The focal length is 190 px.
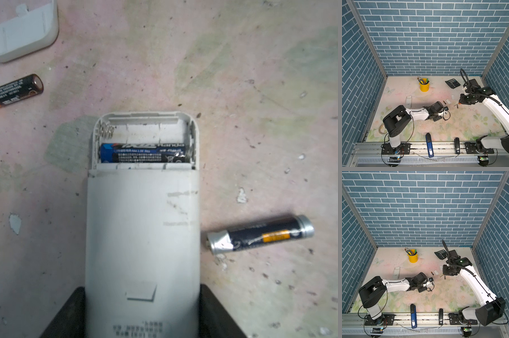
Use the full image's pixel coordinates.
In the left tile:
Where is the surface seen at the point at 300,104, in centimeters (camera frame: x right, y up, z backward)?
(6.1, 2.8, -10.5)

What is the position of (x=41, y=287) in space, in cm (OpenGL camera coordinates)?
(-8.0, -6.9, -10.3)

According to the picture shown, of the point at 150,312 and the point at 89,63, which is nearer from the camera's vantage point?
the point at 150,312

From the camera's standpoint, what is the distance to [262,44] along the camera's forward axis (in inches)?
4.30

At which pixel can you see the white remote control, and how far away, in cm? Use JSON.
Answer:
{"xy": [143, 228], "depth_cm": 8.3}

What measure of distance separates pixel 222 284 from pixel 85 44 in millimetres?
152

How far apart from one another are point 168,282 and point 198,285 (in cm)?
1.4

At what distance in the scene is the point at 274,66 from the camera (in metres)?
0.108

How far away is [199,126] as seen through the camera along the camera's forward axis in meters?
0.107

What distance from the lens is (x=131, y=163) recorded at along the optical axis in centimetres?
8.9

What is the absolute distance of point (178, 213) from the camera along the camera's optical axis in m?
0.085

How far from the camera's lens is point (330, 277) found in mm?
95

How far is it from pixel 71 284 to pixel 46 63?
0.437 feet

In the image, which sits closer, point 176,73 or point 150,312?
point 150,312

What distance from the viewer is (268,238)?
9.0 cm

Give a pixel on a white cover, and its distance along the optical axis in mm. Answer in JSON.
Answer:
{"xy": [19, 30], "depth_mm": 121}

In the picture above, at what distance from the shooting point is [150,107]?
110 millimetres

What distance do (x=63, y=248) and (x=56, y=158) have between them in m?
0.052
